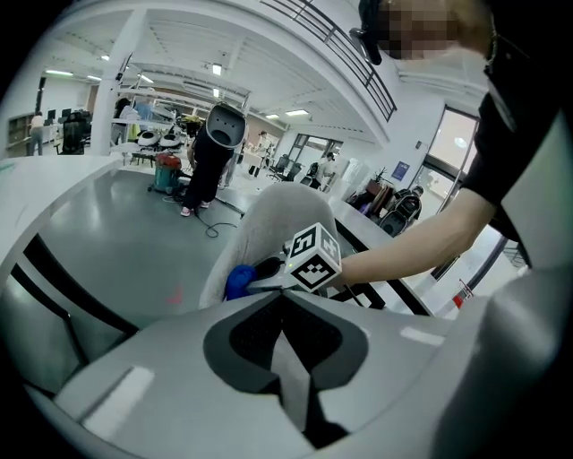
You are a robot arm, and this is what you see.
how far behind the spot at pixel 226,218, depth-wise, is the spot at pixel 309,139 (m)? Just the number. 3.55
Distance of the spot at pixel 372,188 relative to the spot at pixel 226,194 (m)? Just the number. 2.81
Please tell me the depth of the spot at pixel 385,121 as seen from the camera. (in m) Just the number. 2.18
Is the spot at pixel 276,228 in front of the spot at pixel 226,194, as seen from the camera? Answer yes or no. Yes.
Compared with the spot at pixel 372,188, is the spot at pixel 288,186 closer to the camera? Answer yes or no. Yes.
